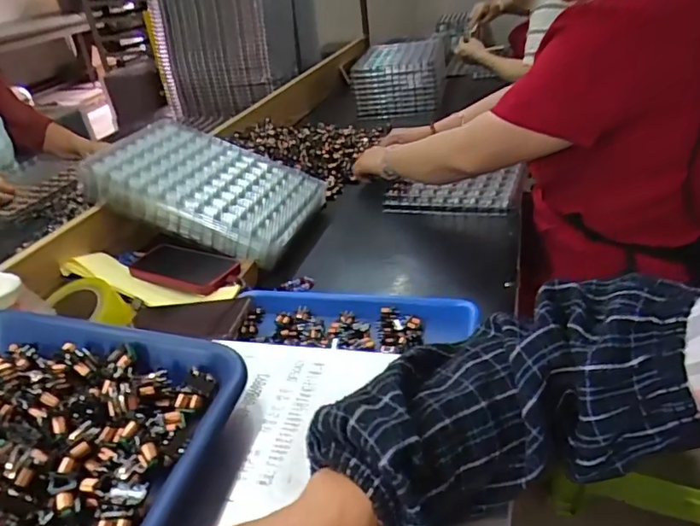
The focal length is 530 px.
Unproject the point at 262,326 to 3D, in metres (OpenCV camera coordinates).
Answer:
(-0.117, 0.085, 0.716)

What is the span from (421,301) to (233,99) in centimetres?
119.1

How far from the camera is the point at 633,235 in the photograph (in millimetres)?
782

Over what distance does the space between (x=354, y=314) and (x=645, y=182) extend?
44.2 cm

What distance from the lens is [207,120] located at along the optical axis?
1.656 m

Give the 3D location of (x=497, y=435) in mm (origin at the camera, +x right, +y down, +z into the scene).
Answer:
(80, 93, 289)

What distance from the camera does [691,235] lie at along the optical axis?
2.589 feet

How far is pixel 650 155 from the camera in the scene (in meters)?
0.714

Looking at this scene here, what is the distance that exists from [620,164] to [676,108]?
0.092 meters

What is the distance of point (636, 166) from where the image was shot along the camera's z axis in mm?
720

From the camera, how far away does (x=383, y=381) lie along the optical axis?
11.28 inches

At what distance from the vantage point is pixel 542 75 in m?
0.692

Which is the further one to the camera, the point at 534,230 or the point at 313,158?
the point at 313,158

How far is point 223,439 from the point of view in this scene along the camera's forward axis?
366 millimetres

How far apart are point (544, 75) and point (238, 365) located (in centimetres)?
54.6

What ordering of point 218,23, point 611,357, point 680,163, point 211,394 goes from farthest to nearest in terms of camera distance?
point 218,23, point 680,163, point 211,394, point 611,357

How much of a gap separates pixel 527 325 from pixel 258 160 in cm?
77.7

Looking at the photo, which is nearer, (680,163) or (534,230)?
(680,163)

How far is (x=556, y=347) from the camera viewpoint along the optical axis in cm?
29.5

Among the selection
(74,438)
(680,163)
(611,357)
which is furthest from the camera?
(680,163)

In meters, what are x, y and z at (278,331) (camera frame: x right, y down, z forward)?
(-0.091, 0.087, 0.679)

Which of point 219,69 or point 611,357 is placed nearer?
point 611,357

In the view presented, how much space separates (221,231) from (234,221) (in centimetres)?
2.6
